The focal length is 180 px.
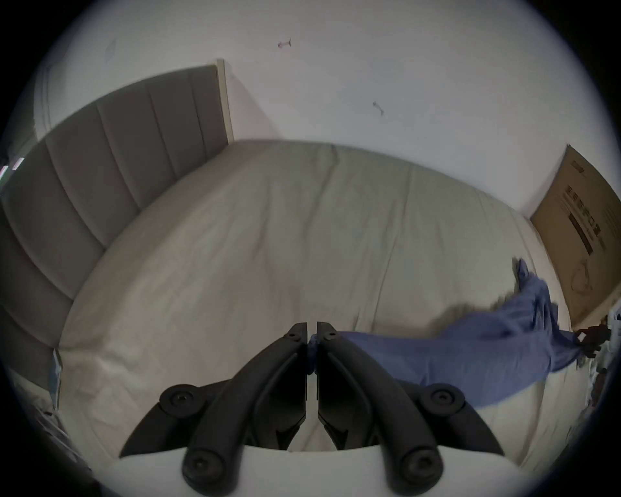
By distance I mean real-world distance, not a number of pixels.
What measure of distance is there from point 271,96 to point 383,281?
0.713m

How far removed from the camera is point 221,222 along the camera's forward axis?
1.037ft

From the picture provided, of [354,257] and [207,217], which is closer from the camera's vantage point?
[354,257]

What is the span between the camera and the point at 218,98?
481mm

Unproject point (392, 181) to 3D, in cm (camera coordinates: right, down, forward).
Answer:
(21.4, -17.8, 43.3)

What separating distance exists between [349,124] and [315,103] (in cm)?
14.2

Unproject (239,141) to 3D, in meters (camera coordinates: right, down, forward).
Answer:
(-0.298, -0.449, 0.648)

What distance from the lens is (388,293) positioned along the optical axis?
23.3 cm

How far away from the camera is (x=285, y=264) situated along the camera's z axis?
0.260 metres

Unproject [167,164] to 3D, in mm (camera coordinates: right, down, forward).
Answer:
(-430, -254, 403)

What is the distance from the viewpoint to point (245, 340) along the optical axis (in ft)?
0.620

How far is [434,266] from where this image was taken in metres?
0.263

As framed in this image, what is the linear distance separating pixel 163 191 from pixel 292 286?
50.5 centimetres

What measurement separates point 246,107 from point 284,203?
56.2cm

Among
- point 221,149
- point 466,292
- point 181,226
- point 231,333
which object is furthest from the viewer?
point 221,149

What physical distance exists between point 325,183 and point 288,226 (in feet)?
0.535

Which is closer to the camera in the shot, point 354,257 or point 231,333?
point 231,333

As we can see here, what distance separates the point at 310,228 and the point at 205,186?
31.2 centimetres

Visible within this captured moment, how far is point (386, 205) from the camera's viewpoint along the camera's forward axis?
36.1 cm

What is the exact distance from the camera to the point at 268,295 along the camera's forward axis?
0.228m

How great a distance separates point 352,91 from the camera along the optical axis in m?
0.448

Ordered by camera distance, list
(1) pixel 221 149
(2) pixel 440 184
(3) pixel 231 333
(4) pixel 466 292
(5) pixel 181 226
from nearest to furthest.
(3) pixel 231 333 < (4) pixel 466 292 < (5) pixel 181 226 < (2) pixel 440 184 < (1) pixel 221 149

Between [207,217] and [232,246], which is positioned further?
[207,217]
